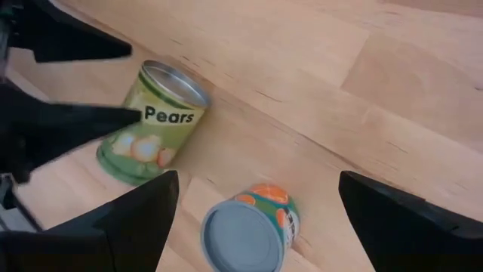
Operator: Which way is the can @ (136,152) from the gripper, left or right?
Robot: left
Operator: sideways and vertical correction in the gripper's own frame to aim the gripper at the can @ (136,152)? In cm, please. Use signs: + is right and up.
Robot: -9.5, -2.6
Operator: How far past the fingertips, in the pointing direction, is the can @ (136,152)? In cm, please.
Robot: 8.8
